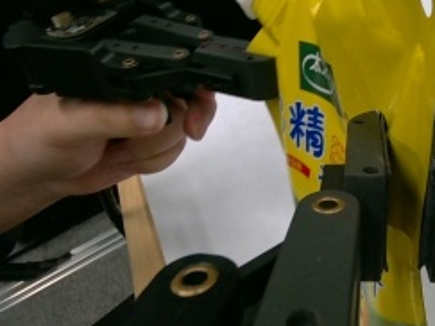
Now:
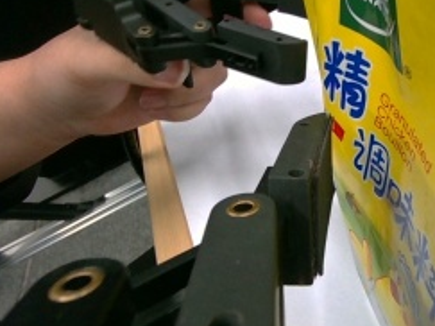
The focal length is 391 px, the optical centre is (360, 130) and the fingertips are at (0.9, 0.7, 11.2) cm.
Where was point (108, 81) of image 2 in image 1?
[85, 139]
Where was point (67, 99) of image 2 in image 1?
[43, 163]
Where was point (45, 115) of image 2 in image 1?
[22, 180]
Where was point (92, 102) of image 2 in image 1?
[69, 163]
